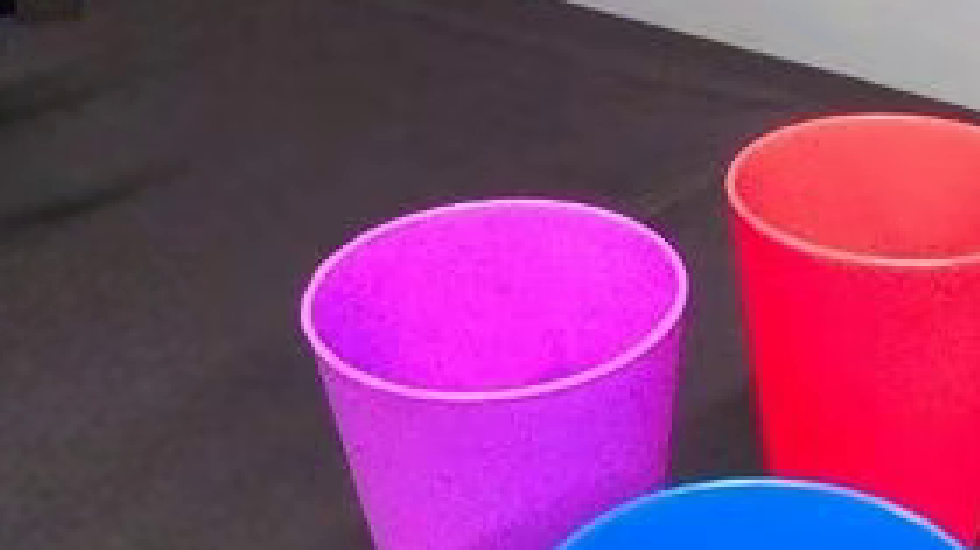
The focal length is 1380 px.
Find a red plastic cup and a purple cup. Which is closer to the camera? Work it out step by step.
Red plastic cup: at (848, 190), depth ~ 29.4 cm
Purple cup: at (491, 338), depth ~ 26.6 cm
Depths: 26.6 < 29.4
Closer: purple cup
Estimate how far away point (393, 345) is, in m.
0.253
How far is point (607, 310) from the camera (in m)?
0.259
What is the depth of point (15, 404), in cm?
34.2
